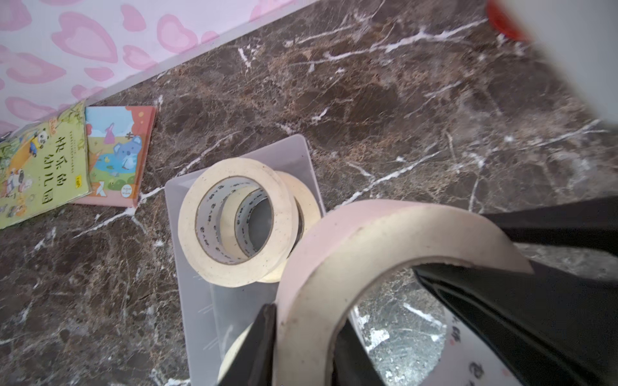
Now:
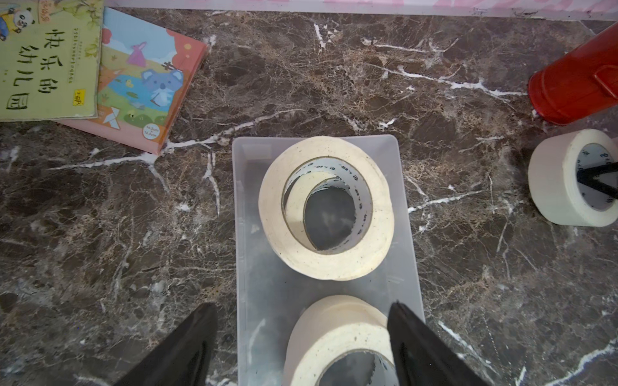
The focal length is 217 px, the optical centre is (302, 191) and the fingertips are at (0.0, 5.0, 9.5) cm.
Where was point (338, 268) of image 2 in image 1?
[247, 274]
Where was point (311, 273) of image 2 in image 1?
[225, 283]
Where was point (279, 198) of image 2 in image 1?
[193, 225]
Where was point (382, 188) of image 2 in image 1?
[281, 191]
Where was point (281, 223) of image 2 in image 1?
[196, 245]
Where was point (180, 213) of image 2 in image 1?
[157, 249]
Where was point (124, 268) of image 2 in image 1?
[127, 300]
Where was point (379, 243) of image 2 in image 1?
[282, 244]
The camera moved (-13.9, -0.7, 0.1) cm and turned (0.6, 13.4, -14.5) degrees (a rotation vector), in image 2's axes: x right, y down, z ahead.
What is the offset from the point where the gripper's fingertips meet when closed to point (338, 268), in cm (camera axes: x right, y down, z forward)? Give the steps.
In image 1: (247, 274)
Lens distortion: small
Without the rotation = (247, 274) rotated by (-0.6, -13.4, 14.5) degrees = (166, 260)
Parallax in x = 166 - 338 = -172 px
Pixels from centre = 166 - 302 = -136 px
Depth = (focal length * move right - pixels from centre * move ahead) / parallax = (217 * (-13.9) - (-136) * 0.1) / (-172) = (-3016.3 - (-13.6)) / (-172) = -3002.7 / (-172) = 17.5 cm
Right of the camera: about 2.9 cm
Down from the camera: about 5.8 cm
From the fingertips = (right, down, depth) - fingertips = (2.9, 5.8, 17.5) - (0.0, 5.0, 9.5) = (2.9, 0.8, 8.0) cm
Between the fingers? no
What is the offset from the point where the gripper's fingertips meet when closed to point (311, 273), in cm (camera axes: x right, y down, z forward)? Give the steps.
In image 1: (225, 283)
Lens distortion: small
Without the rotation = (225, 283) rotated by (-0.6, -13.4, 14.5) degrees = (136, 266)
Parallax in x = 136 - 311 = -175 px
Pixels from centre = 136 - 302 = -166 px
Depth = (focal length * move right - pixels from centre * move ahead) / parallax = (217 * (-13.9) - (-166) * 0.1) / (-175) = (-3016.3 - (-16.6)) / (-175) = -2999.7 / (-175) = 17.1 cm
Right of the camera: about 0.7 cm
Down from the camera: about 6.0 cm
From the fingertips = (right, down, depth) - fingertips = (0.7, 6.0, 17.1) - (0.0, 5.0, 9.5) = (0.7, 1.0, 7.6) cm
Between the fingers? no
